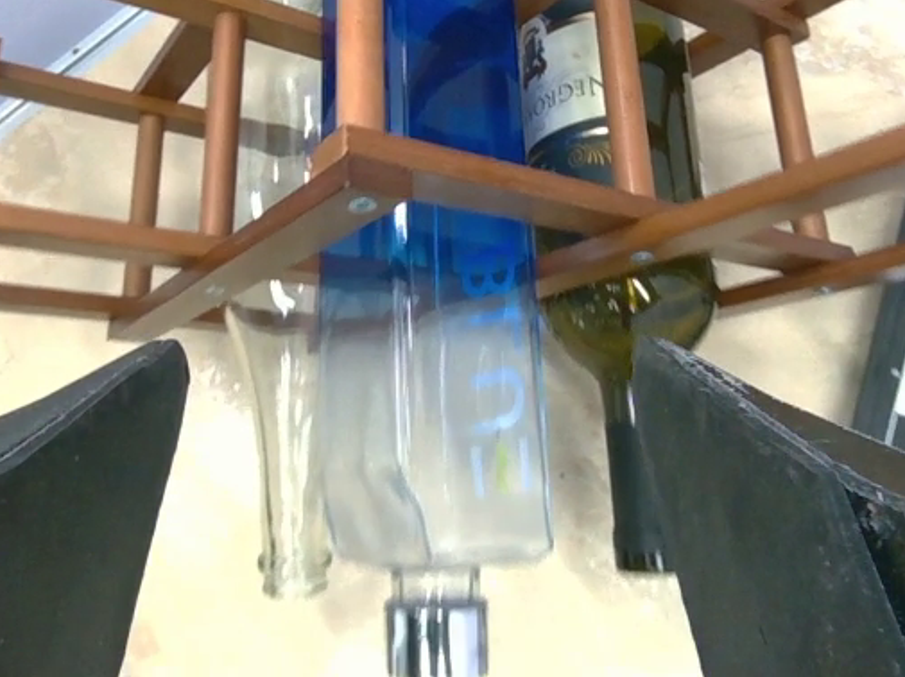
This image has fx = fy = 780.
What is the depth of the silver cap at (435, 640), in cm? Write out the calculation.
Physical size: about 3.1 cm
Edges: (387, 640), (486, 640)
Size in pixels = 486 - 387 = 99 px
Distance from the camera = focal length * physical size / size in pixels = 780 * 3.1 / 99 = 24.4 cm
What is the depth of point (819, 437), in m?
0.095
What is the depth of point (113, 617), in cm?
11.7
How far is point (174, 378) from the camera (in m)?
0.134
